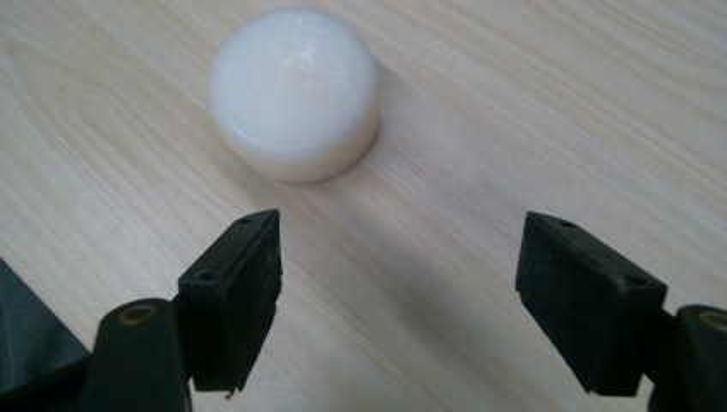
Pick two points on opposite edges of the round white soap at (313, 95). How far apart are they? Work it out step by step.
Physical size ≈ 6.1 cm
Edges: (211, 95), (378, 95)
Size in the image = 378 − 211 = 167 px
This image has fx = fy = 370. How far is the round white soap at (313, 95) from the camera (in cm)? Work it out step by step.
Depth = focal length × physical size / size in the image = 370 × 6.1 / 167 = 13.5 cm
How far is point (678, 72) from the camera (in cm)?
16.7
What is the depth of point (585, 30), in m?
0.173
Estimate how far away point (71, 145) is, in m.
0.172
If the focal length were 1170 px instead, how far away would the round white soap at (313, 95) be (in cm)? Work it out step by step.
Depth = focal length × physical size / size in the image = 1170 × 6.1 / 167 = 42.7 cm
